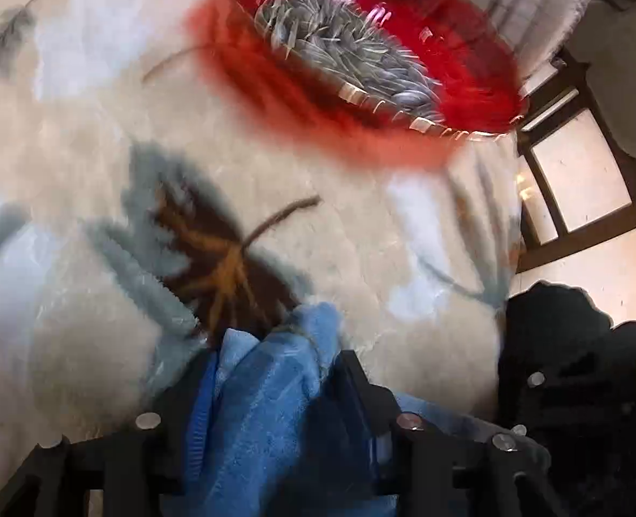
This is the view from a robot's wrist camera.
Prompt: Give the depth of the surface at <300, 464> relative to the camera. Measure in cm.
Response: ~9.6 centimeters

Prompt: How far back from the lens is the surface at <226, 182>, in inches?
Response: ~5.4 inches

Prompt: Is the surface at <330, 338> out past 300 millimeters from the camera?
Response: no

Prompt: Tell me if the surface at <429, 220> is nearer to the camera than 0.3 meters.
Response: yes

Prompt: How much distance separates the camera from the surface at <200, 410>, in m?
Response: ~0.081 meters

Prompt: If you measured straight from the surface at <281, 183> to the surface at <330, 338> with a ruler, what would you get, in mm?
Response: ~70 millimeters

